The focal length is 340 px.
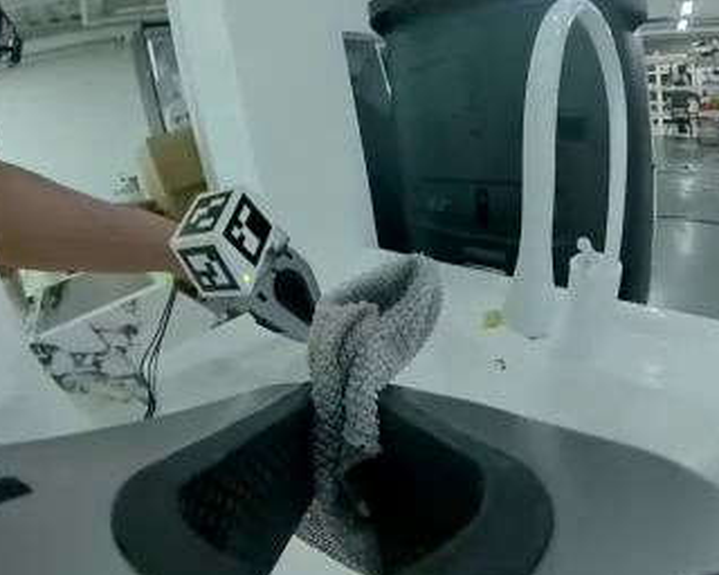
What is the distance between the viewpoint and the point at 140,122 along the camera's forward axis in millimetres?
2427

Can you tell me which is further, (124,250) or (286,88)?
(286,88)

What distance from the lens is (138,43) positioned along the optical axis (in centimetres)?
168.7

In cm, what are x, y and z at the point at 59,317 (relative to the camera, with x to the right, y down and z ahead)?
(-79.0, 11.6, 73.4)

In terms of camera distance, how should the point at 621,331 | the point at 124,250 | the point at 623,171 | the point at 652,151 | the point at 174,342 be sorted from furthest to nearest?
the point at 174,342, the point at 652,151, the point at 621,331, the point at 124,250, the point at 623,171

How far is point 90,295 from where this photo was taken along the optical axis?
2.820 feet

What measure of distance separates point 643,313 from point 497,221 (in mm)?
355

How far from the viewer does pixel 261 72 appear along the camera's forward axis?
0.47 m

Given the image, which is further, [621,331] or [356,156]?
[356,156]

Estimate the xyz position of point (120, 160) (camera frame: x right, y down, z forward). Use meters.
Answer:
(-2.110, -1.038, 2.443)

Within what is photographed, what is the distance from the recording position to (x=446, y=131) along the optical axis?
66.2cm

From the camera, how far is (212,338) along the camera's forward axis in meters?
0.56

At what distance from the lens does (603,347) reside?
358mm

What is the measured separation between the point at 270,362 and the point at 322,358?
0.43 meters

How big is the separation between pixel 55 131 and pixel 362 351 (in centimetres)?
343.1

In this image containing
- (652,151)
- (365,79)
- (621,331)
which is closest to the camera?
(621,331)

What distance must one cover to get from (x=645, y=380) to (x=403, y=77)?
0.72 metres

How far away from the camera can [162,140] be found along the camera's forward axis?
1.38m

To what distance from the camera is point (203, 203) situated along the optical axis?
0.30 metres

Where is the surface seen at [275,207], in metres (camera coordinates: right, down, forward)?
(-0.149, -0.138, 0.574)

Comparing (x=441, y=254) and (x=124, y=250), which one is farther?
(x=441, y=254)

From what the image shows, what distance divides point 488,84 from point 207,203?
548mm

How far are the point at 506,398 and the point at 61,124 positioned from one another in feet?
11.31
